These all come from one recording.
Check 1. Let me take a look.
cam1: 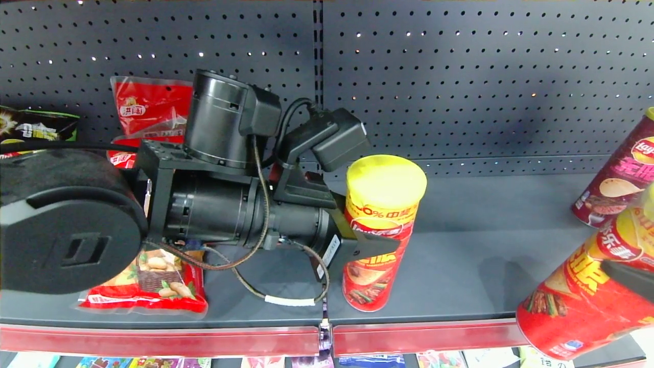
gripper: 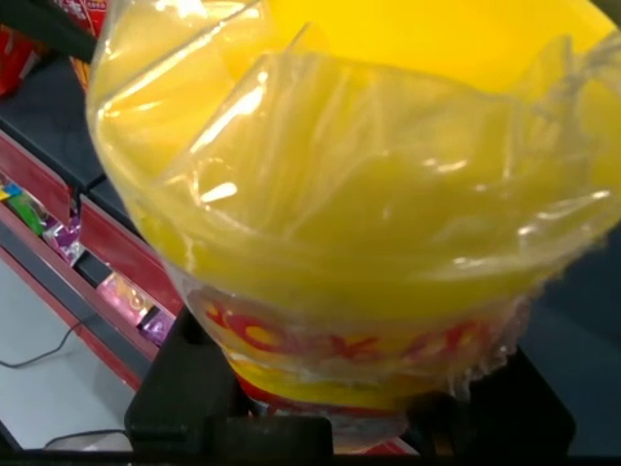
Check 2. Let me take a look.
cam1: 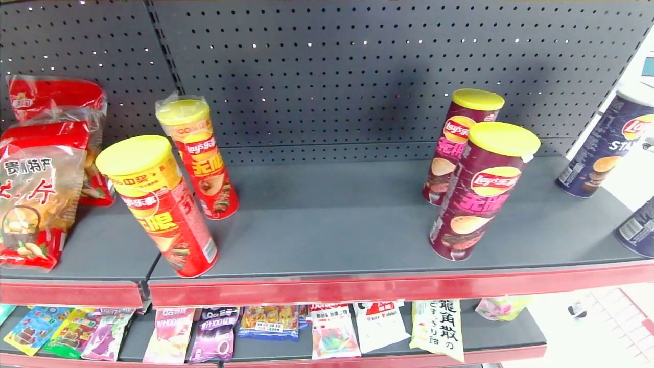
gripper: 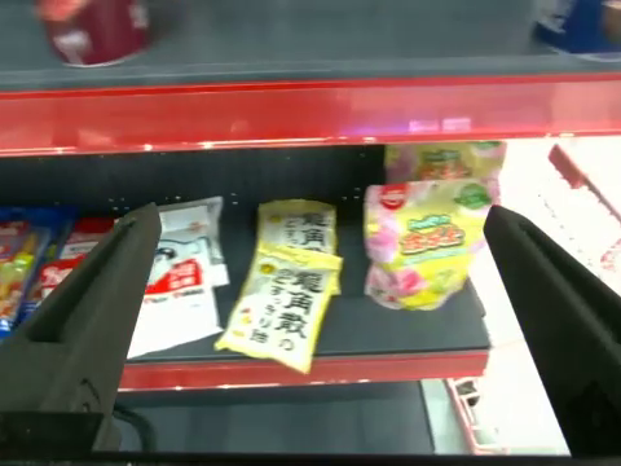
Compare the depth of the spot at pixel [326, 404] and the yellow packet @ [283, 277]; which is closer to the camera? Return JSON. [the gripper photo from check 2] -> {"answer": "yellow packet @ [283, 277]"}
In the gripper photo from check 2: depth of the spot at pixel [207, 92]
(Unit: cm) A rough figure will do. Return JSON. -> {"answer_cm": 26}
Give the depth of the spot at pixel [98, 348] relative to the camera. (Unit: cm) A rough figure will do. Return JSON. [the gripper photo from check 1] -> {"answer_cm": 110}
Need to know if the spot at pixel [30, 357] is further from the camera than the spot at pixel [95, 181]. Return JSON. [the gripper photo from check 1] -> {"answer": true}
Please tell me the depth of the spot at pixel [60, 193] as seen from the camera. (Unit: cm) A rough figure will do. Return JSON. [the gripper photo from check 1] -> {"answer_cm": 35}
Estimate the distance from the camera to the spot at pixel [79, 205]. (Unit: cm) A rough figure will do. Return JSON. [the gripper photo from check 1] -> {"answer_cm": 34}
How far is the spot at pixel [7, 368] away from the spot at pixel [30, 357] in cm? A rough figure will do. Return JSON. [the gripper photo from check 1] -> {"answer_cm": 7}
